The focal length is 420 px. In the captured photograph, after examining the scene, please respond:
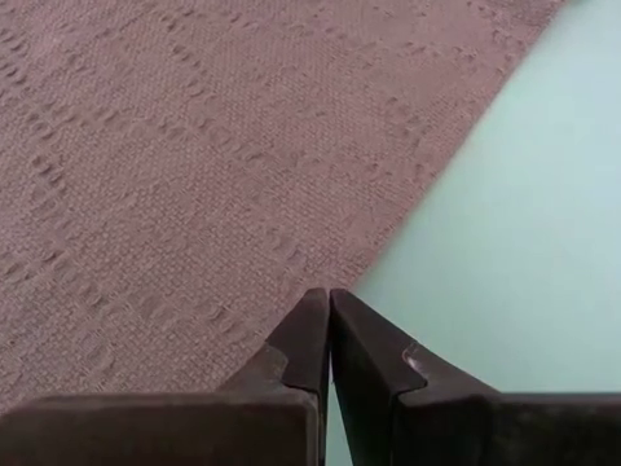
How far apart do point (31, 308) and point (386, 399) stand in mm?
119

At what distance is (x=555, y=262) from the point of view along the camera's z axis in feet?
0.51

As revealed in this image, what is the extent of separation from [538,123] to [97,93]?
18.0 centimetres

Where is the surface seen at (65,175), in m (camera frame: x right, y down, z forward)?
(-0.087, -0.020, 0.144)

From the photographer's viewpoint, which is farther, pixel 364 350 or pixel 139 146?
pixel 139 146

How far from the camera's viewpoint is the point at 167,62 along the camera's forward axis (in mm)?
164

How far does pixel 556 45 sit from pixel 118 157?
20.1cm

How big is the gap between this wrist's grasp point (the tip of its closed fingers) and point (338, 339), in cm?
2.1

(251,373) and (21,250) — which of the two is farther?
(21,250)

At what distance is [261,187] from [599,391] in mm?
130

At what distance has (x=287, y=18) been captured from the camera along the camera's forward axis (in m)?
0.18

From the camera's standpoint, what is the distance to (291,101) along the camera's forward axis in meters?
0.16

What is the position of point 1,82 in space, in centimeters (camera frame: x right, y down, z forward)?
(-11.7, -5.7, 15.2)

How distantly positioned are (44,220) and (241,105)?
0.08 metres

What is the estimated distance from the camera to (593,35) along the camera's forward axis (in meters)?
0.21

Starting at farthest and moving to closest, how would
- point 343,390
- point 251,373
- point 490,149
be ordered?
point 490,149 > point 343,390 > point 251,373

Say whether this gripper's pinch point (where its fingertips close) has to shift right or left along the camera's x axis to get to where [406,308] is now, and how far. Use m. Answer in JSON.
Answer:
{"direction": "right", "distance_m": 0.028}

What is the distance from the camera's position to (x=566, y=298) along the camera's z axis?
150 millimetres

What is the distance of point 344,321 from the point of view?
0.09m

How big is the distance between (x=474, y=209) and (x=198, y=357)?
0.11 m

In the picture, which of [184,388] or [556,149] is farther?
[556,149]

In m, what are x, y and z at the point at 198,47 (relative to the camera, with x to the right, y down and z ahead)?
(-0.046, -0.075, 0.168)

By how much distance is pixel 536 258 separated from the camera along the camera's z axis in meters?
0.15

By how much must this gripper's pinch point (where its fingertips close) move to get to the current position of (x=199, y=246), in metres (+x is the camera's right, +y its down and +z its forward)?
(-0.042, -0.016, 0.031)

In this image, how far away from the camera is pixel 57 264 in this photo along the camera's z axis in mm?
133

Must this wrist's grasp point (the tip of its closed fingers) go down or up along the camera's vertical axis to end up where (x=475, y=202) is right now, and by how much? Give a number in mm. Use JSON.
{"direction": "up", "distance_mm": 32}

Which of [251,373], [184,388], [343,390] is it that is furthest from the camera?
[184,388]
